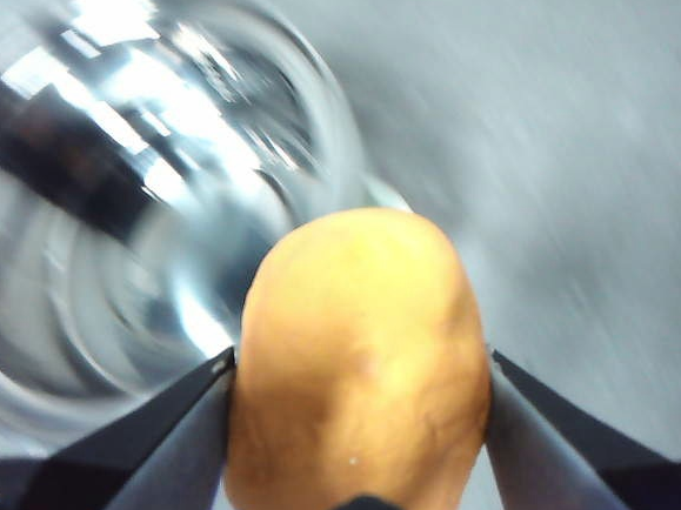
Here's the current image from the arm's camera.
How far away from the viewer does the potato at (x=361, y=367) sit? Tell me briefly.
The potato at (x=361, y=367) is at a depth of 9.1cm.
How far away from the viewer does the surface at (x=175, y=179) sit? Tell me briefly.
The surface at (x=175, y=179) is at a depth of 34.1cm.
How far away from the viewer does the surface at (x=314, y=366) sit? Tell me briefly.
The surface at (x=314, y=366) is at a depth of 9.3cm.
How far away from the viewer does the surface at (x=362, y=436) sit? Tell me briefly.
The surface at (x=362, y=436) is at a depth of 8.8cm.
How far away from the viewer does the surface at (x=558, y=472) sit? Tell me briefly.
The surface at (x=558, y=472) is at a depth of 8.8cm.
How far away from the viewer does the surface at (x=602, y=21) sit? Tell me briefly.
The surface at (x=602, y=21) is at a depth of 38.6cm.
